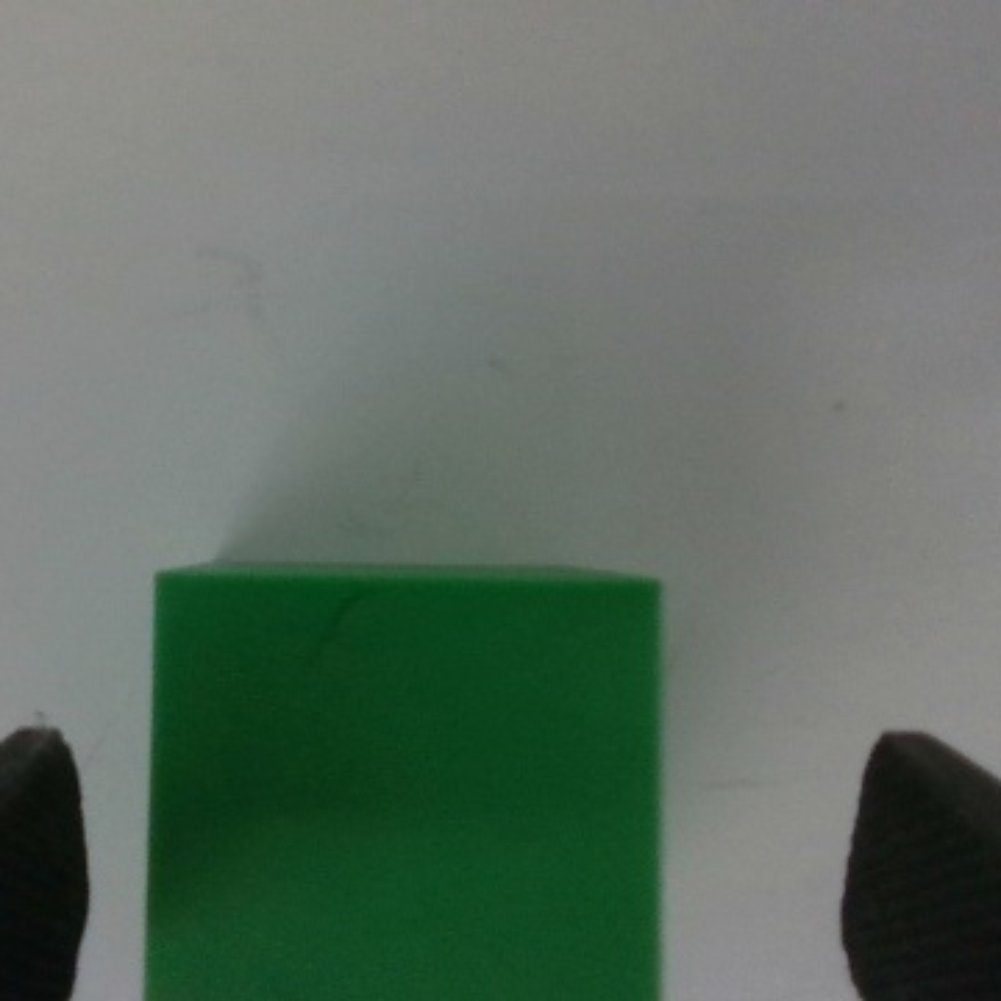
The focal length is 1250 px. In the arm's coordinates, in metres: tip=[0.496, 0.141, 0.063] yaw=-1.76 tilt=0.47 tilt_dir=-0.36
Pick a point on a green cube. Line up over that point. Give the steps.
Green cube: pixel (407, 771)
Spot straight below the gripper: (454, 846)
Gap right in the picture: about -0.005 m
Gap up in the picture: about 0.007 m
Picture right, in the arm's axes = (cos(yaw), sin(yaw)) = (cos(-1.76), sin(-1.76)) = (-0.188, -0.982)
Picture up, in the arm's axes = (-sin(yaw), cos(yaw)) = (0.982, -0.188)
Move = gap right * picture right + gap up * picture up = -0.005 * (-0.188, -0.982) + 0.007 * (0.982, -0.188) = (0.008, 0.004) m
Goal = tip + move = (0.496, 0.141) + (0.008, 0.004) = (0.504, 0.145) m
Distance to move = sqrt(0.008^2 + 0.004^2) = 0.009 m
Lined up before the move (within 0.02 m)? 0.009 < 0.02, so yes
